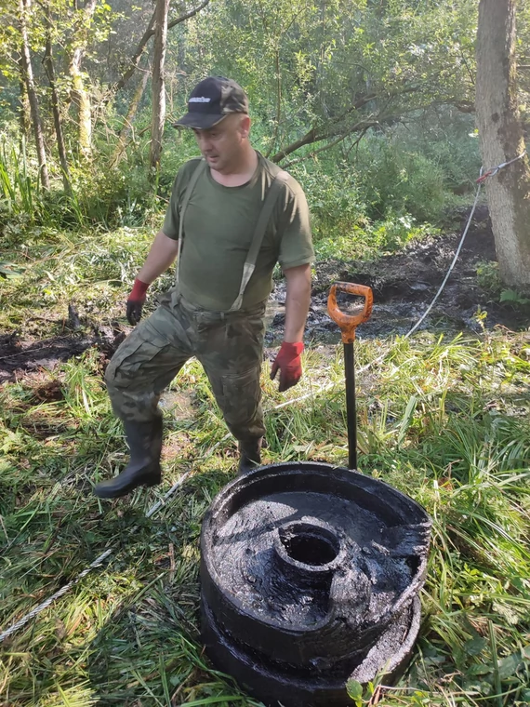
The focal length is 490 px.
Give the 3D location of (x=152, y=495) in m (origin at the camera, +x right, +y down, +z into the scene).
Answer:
(-0.60, 0.76, 2.64)

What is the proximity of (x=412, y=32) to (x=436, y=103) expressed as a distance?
1.44m

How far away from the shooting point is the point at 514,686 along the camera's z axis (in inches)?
67.1

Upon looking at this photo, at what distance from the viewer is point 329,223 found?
23.6 ft

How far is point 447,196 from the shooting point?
913cm

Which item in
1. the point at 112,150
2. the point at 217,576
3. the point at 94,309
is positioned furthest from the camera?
the point at 112,150

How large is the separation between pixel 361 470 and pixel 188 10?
13462 millimetres

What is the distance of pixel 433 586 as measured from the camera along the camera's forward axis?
2.03 metres

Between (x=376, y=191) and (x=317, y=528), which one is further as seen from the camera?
(x=376, y=191)

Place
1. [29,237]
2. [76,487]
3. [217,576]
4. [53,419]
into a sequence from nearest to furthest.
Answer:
[217,576]
[76,487]
[53,419]
[29,237]

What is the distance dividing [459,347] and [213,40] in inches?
341

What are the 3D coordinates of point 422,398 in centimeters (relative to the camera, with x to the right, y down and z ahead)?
(105, 30, 330)

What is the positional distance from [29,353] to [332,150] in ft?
24.4

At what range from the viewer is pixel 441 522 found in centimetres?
230

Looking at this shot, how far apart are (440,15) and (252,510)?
8.43 m

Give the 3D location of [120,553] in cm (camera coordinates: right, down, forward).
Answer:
(-67, 93, 229)

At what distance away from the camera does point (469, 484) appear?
8.05ft

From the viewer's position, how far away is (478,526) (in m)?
2.24

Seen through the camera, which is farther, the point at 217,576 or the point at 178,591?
the point at 178,591

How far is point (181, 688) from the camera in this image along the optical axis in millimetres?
1753

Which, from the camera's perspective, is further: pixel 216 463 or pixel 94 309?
pixel 94 309

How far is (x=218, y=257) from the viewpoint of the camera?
7.06 ft

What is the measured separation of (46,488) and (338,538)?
1647mm
